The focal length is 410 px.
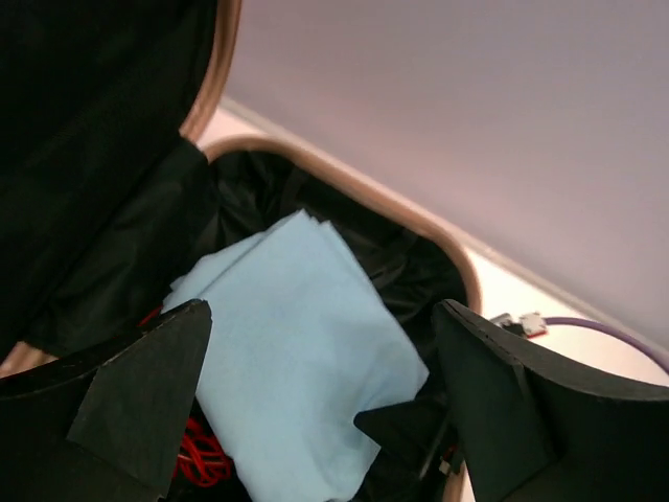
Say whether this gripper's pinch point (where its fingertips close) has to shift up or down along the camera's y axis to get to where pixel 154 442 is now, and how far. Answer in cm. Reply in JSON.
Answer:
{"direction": "down", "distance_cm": 3.1}

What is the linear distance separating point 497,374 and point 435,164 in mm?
608

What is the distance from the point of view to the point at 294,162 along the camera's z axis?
1.699 feet

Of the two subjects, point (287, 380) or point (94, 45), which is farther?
point (287, 380)

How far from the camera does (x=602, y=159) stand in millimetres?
563

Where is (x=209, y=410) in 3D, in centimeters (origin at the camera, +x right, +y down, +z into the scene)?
(-11.2, 13.4, 35.5)

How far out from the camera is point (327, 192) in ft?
1.821

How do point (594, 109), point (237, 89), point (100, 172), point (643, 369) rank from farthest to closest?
point (643, 369)
point (237, 89)
point (594, 109)
point (100, 172)

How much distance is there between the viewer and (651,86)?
1.538 feet

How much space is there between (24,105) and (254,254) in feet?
0.829

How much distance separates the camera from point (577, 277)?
781mm

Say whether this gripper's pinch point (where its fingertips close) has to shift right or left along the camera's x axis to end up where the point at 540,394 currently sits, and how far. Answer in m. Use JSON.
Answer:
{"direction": "right", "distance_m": 0.042}

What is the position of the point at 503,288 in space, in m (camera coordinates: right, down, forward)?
(0.305, 0.057, 0.750)

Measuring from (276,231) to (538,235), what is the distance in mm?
494

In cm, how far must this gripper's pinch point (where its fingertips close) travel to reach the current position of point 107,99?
23.2

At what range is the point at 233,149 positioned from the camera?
48.1cm

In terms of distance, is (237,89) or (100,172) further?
(237,89)

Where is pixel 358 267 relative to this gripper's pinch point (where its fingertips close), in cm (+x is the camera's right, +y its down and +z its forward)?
(3.2, -0.3, 37.8)

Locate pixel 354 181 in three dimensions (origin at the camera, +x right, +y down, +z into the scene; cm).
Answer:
(2.3, -9.9, 53.9)

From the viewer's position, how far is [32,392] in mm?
64

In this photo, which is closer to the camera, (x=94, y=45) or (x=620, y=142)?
(x=94, y=45)

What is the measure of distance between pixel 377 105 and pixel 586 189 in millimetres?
340

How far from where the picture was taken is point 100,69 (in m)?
0.254

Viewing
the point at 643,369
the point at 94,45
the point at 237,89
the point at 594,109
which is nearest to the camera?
the point at 94,45

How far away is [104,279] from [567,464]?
37.6 cm

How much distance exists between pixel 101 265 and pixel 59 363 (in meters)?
0.308

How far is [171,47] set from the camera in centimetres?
31.4
